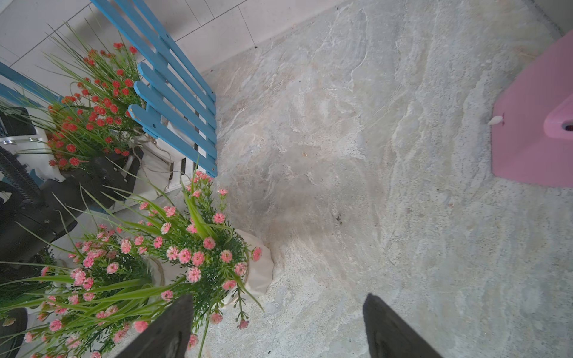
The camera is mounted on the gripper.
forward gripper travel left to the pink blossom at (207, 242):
7.3 centimetres
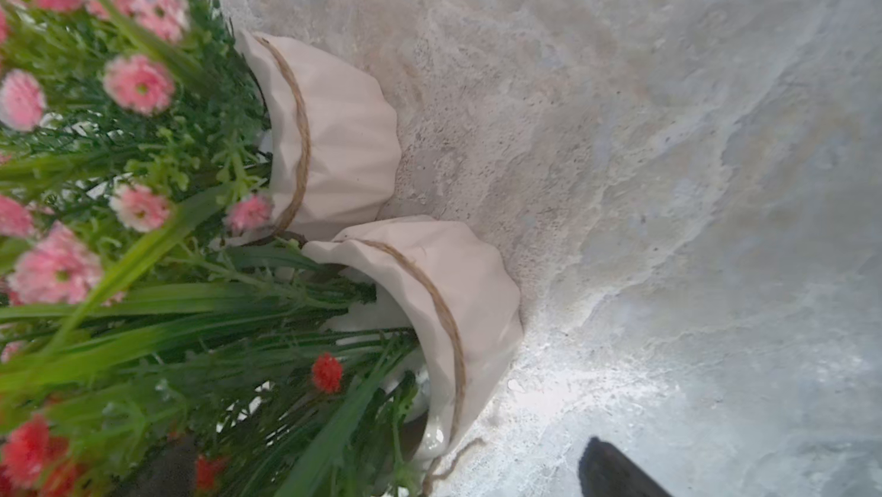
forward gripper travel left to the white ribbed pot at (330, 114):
10.0 centimetres
